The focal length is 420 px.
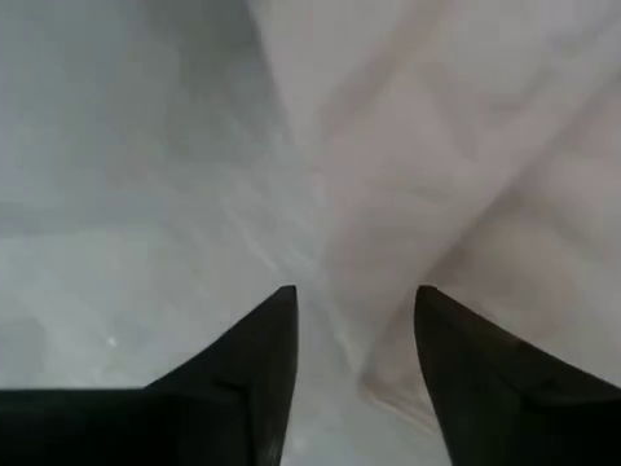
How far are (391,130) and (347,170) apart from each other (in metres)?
0.02

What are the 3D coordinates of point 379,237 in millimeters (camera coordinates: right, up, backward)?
(23, -1, -136)

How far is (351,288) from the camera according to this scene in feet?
0.46

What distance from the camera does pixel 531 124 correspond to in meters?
0.12

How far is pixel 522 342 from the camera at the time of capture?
0.241 ft

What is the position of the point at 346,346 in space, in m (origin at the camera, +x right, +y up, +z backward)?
(0.012, -0.038, -0.142)

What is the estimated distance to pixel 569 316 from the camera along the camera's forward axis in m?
0.12

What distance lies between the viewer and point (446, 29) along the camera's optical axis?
4.96 inches

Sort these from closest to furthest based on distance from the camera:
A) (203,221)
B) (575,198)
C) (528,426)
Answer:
1. (528,426)
2. (575,198)
3. (203,221)

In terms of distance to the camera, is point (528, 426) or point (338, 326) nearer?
point (528, 426)

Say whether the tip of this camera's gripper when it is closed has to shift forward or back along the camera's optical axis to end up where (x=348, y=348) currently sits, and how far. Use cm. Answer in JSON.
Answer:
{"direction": "forward", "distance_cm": 3.3}

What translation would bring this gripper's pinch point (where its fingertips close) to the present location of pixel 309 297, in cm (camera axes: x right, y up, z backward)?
(-1.2, -0.3, -3.7)

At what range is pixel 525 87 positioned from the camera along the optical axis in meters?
0.12

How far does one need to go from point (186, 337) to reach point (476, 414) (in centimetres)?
11.9

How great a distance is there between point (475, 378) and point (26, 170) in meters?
0.21

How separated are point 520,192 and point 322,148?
63 mm

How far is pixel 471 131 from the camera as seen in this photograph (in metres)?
0.12

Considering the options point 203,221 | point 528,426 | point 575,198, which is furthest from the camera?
point 203,221

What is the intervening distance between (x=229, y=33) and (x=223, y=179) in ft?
0.17

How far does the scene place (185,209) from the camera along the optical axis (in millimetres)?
163

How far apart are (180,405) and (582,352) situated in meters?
0.12

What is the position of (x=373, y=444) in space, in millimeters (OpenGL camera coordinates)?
(21, -71, -140)

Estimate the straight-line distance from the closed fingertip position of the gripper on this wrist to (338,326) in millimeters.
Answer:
36

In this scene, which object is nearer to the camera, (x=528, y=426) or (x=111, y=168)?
(x=528, y=426)

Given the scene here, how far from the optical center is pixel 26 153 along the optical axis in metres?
0.19

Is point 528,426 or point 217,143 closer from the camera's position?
point 528,426

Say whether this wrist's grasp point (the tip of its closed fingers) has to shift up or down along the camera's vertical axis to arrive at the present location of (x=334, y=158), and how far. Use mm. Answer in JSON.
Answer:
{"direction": "up", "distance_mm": 44}
